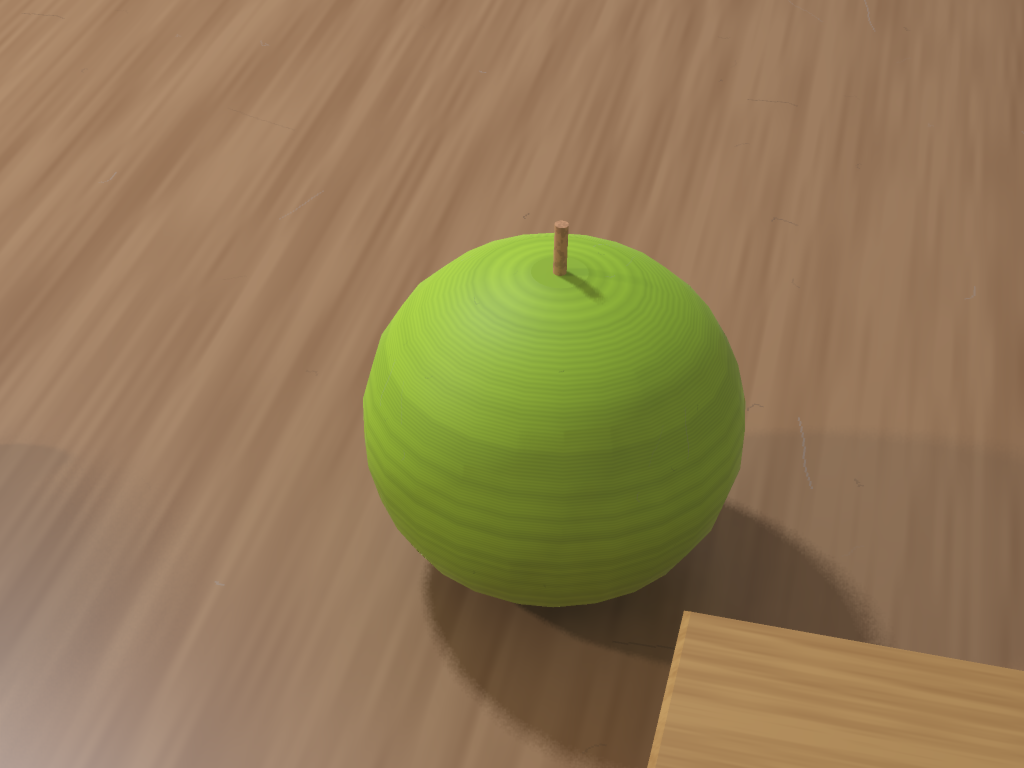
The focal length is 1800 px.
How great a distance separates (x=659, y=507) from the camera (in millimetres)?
318

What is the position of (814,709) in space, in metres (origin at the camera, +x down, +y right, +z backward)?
(0.051, 0.047, -0.280)

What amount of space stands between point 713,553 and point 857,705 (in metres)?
0.09

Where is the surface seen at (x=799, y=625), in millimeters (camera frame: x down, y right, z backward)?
(47, 56, -350)

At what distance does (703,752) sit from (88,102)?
31.7 cm

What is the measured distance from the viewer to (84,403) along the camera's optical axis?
1.321 feet

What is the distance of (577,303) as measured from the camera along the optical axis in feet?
1.05

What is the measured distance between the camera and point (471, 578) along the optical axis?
330 mm

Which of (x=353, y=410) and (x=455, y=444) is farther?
(x=353, y=410)

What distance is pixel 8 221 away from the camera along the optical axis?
46.3 cm

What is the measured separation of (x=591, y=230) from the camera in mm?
465

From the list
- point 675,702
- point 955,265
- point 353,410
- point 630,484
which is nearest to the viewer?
point 675,702

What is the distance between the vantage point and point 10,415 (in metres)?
0.40

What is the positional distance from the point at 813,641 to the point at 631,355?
5.9cm

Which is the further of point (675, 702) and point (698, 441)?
point (698, 441)

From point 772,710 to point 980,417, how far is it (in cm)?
14.7

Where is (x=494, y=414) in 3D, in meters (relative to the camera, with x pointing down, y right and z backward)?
(0.005, -0.003, -0.312)

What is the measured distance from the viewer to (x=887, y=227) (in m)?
0.47

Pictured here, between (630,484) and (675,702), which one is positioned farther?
(630,484)

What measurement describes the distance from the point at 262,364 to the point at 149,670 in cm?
9.8

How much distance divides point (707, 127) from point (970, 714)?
0.860 ft

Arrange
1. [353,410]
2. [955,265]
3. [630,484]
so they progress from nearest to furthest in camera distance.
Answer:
[630,484] → [353,410] → [955,265]

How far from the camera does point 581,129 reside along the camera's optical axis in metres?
0.51
